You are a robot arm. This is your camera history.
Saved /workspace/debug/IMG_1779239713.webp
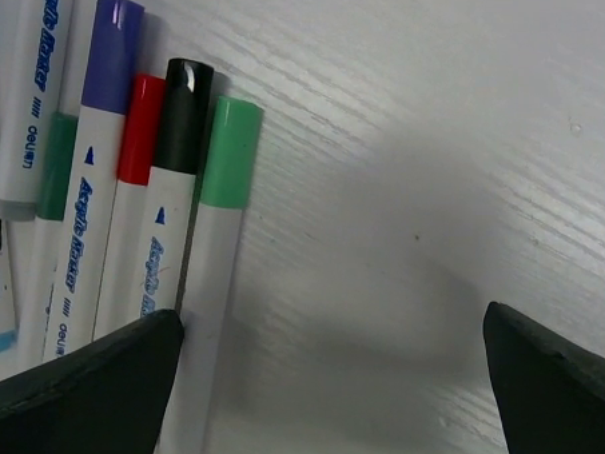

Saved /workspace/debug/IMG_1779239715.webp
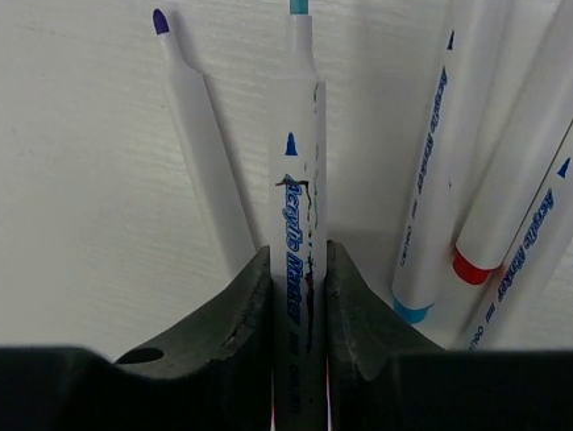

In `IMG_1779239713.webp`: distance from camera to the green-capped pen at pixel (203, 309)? It's about 15.9 centimetres away.
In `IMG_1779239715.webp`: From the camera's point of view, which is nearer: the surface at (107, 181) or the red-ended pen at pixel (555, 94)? The red-ended pen at pixel (555, 94) is nearer.
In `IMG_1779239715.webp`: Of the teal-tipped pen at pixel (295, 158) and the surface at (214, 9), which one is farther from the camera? The surface at (214, 9) is more distant.
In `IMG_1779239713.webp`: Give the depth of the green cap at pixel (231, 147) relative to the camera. Maybe 15.0 centimetres.
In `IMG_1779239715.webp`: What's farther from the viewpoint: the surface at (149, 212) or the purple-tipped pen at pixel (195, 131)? The surface at (149, 212), it's more distant.
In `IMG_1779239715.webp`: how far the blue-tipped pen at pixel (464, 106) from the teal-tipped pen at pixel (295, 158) It's about 4.9 centimetres.
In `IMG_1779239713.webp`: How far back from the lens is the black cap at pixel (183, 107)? Looks like 14.7 centimetres.
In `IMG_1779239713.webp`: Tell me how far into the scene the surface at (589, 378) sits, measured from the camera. That's 8.6 centimetres.
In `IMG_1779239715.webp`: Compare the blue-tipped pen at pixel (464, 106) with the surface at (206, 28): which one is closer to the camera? Pretty sure it's the blue-tipped pen at pixel (464, 106).
